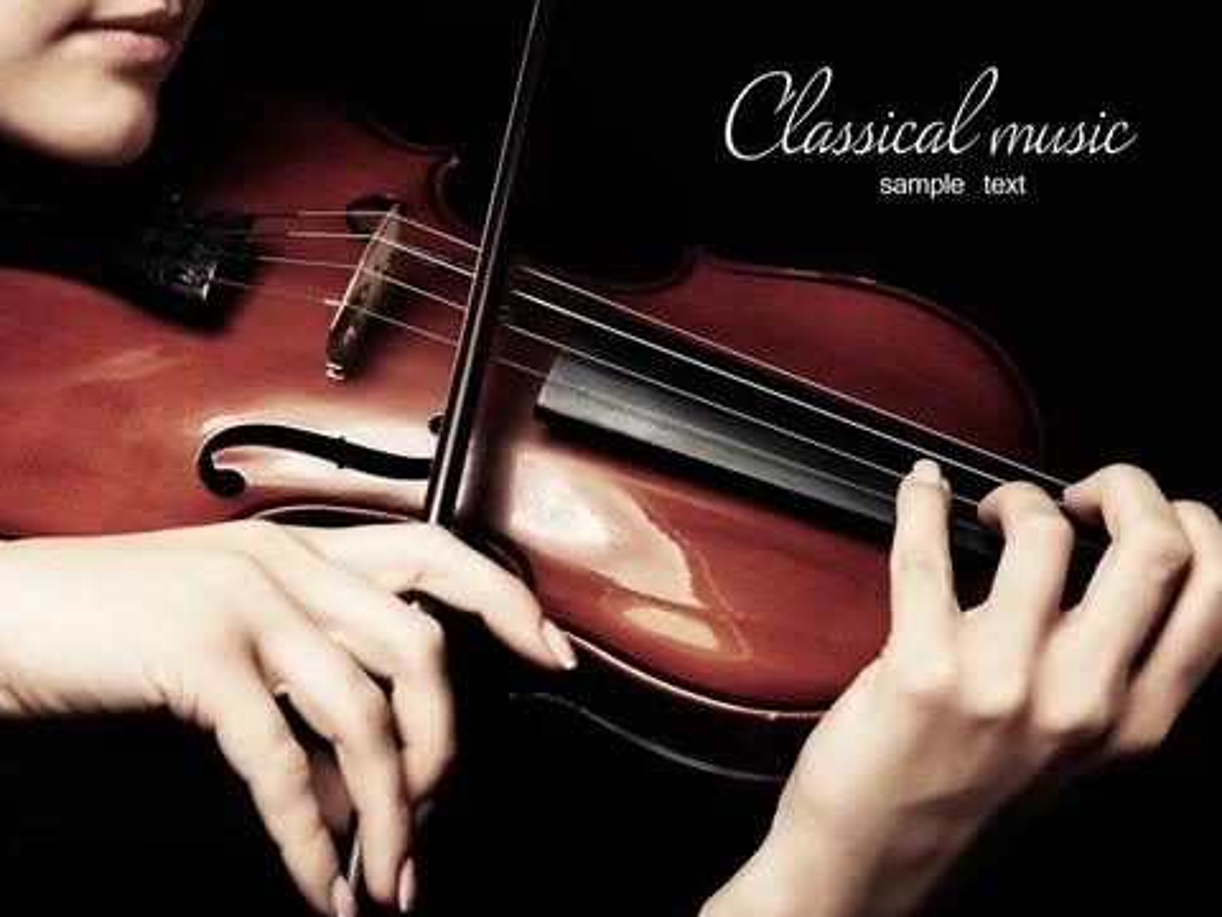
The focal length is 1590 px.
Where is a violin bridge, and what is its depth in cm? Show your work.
Position in the image: (362, 296)
Edges: (332, 378), (398, 207)
Size in the image = √((398 − 332)² + (378 − 207)²) = 183 px
Physical size ≈ 5.3 cm
Distance from the camera = focal length × physical size ÷ size in the image = 1590 × 5.3 ÷ 183 = 46.0 cm
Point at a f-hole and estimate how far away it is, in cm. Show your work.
Position in the image: (304, 447)
Edges: (199, 452), (431, 459)
Size in the image = √((431 − 199)² + (459 − 452)²) = 232 px
Physical size ≈ 6.4 cm
Distance from the camera = focal length × physical size ÷ size in the image = 1590 × 6.4 ÷ 232 = 43.9 cm
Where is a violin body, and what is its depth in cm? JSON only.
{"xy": [370, 406], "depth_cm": 44.7}
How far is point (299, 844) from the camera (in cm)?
33.9
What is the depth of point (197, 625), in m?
0.347
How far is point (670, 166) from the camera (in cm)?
56.8
